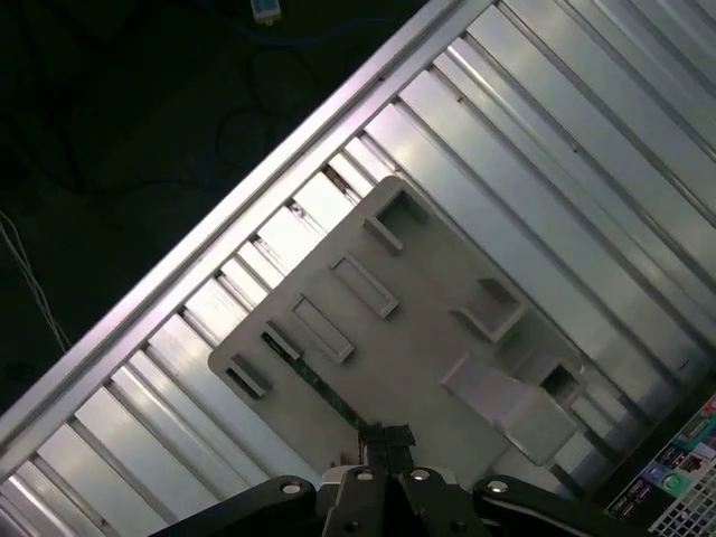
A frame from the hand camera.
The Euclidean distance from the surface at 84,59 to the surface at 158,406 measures 1.18 metres.
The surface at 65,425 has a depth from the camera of 0.34 metres.
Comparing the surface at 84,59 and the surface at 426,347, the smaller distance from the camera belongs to the surface at 426,347.
